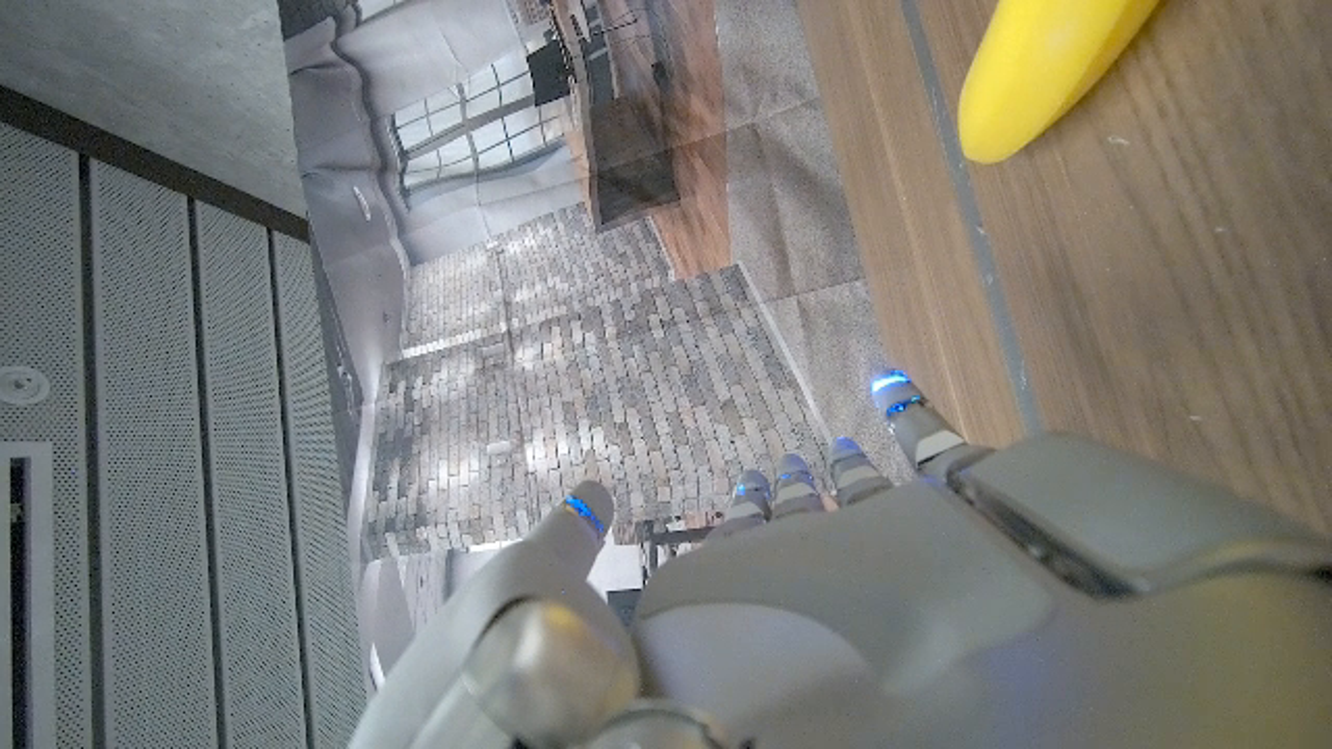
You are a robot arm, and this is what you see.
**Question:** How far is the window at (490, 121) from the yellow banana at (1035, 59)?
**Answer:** 73.4 cm

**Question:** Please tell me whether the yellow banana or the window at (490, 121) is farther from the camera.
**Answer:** the window

